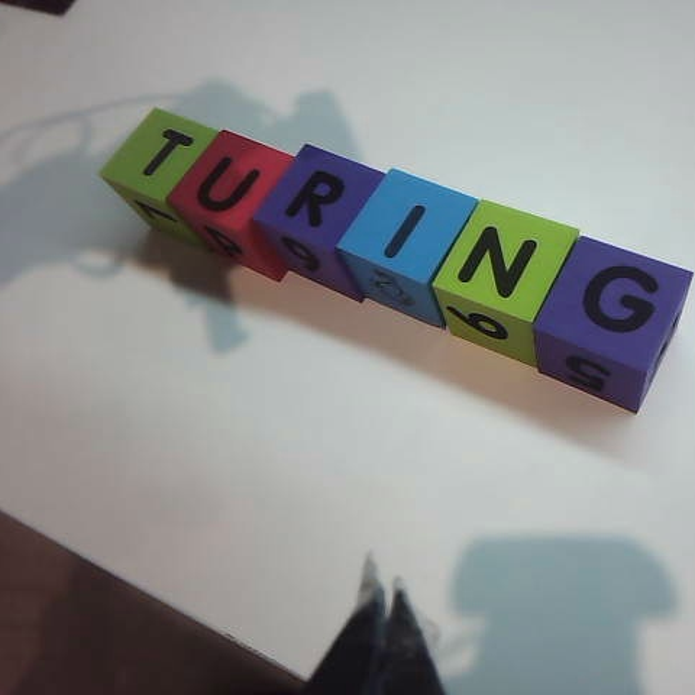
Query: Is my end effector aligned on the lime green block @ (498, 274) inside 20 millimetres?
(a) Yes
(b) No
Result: b
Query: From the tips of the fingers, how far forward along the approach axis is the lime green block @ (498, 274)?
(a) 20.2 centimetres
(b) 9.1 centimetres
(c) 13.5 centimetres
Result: a
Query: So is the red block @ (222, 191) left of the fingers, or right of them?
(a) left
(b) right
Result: a
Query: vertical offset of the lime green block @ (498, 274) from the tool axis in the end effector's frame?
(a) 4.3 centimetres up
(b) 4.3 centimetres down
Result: b
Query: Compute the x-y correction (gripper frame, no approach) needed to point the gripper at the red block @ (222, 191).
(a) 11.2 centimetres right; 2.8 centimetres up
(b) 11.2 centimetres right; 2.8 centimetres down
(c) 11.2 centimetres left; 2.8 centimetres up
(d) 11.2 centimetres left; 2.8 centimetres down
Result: d
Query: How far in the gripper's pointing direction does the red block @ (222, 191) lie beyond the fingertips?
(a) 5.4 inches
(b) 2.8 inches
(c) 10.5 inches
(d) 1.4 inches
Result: c
